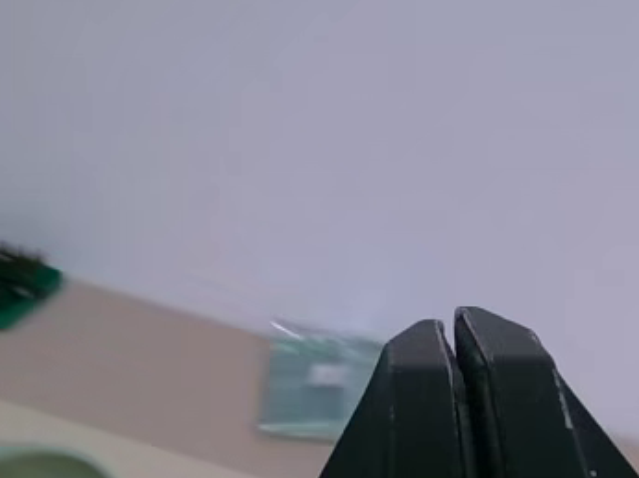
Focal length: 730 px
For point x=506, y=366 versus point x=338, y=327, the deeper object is point x=338, y=327.
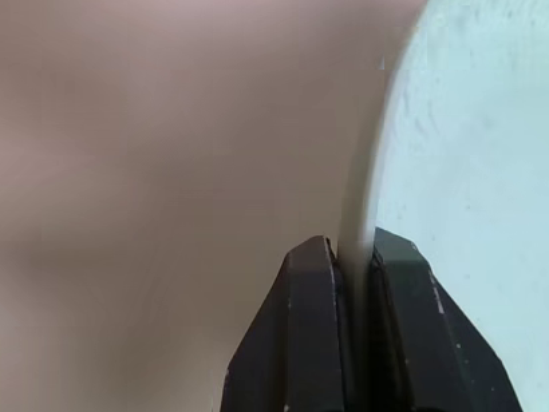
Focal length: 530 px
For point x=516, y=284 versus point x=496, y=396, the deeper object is point x=516, y=284.
